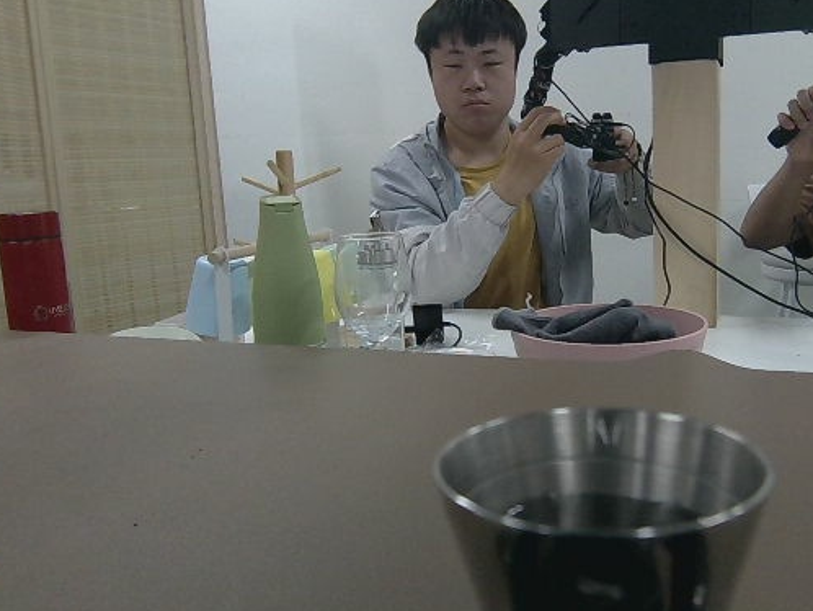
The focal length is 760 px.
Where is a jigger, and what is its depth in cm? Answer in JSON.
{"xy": [603, 539], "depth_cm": 8.6}
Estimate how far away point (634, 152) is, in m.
1.20
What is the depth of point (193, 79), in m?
1.94
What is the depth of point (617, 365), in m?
0.57
